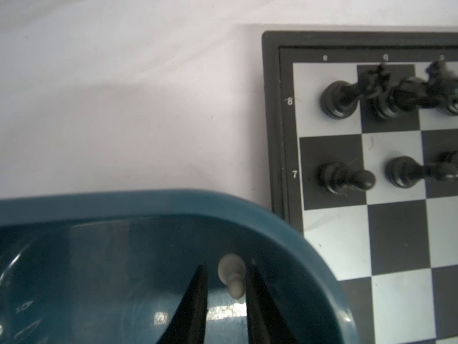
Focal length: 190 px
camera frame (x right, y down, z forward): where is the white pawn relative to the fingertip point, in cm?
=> [0.3, -0.1, 1.3]
